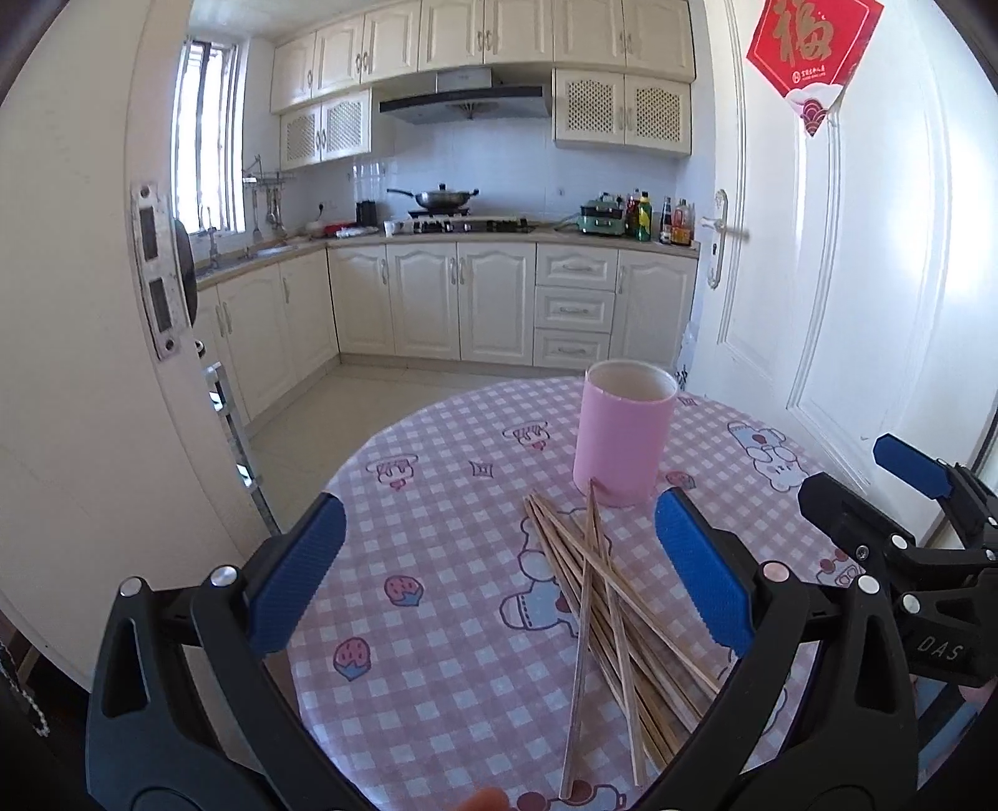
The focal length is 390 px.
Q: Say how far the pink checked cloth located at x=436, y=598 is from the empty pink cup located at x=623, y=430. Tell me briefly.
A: The distance is about 7.3 inches.
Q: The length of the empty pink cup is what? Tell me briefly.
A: Somewhere around 5.3 inches.
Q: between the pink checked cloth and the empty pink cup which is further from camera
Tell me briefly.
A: It would be the empty pink cup.
